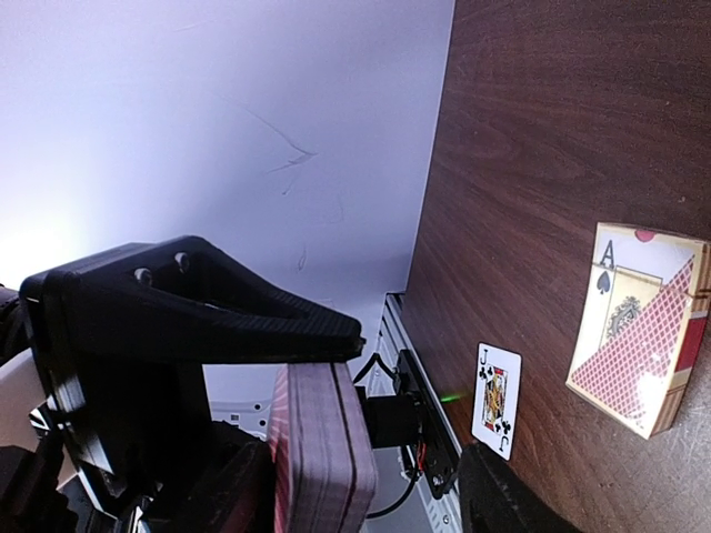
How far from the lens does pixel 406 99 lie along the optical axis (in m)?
0.444

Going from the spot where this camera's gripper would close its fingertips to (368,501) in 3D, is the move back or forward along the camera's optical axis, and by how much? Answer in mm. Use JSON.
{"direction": "back", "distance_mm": 32}

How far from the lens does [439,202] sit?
1.363 feet

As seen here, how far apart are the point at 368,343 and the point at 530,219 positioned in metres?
0.430

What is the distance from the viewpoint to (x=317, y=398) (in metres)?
0.079

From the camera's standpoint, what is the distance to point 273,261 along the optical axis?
54.1 centimetres

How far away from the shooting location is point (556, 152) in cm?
22.4

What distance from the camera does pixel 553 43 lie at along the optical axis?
0.700 ft

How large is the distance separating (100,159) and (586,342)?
1.907 feet

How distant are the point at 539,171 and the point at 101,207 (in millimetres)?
556

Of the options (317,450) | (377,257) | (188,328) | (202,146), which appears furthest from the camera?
(377,257)

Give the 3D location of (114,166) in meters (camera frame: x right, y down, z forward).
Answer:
(-0.344, -0.137, 0.438)

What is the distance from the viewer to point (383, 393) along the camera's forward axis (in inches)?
22.76

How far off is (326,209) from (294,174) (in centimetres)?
6.4

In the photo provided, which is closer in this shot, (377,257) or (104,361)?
(104,361)

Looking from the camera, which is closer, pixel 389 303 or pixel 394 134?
pixel 394 134

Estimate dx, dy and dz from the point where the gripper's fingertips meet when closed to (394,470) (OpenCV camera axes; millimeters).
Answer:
(49, 252, 410)

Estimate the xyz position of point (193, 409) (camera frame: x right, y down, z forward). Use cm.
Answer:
(-7.3, 6.4, 14.6)

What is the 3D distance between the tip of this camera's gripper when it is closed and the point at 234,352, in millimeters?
46

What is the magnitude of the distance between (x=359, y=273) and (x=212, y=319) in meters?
0.482

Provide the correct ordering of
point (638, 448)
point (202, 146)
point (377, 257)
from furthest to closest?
1. point (377, 257)
2. point (202, 146)
3. point (638, 448)

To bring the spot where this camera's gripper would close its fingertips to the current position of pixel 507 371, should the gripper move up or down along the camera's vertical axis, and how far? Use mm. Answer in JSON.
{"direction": "down", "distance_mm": 30}

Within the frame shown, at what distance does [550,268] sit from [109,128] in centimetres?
53.8

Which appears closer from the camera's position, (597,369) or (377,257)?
(597,369)

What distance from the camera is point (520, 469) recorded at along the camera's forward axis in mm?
240

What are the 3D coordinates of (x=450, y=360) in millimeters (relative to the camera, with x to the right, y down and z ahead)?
(92, 99, 374)

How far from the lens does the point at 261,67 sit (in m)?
0.412
